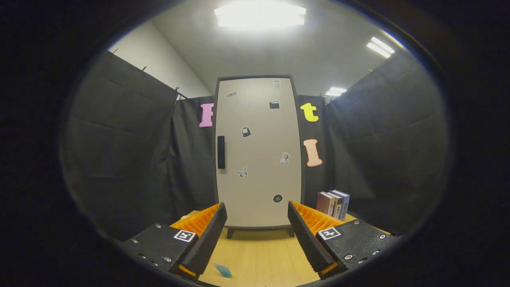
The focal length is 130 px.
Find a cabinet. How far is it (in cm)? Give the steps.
Location: (259, 151)
Edge pixels: (215, 154), (301, 150)
Apparent size = sqrt((301 - 215)**2 + (154 - 150)**2) = 86 px
True size ~ 33.9 cm
Distance from the camera = focal length * true size / apparent size = 130 * 33.9 / 86 = 51.2 cm
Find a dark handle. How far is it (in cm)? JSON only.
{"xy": [221, 152], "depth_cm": 49.7}
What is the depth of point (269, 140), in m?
0.51
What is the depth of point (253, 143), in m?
0.51
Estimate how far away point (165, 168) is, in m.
1.12
